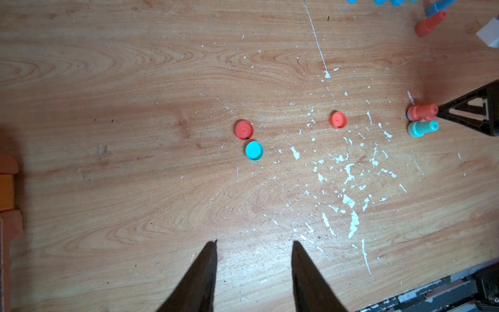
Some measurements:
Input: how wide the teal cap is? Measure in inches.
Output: 1.1in
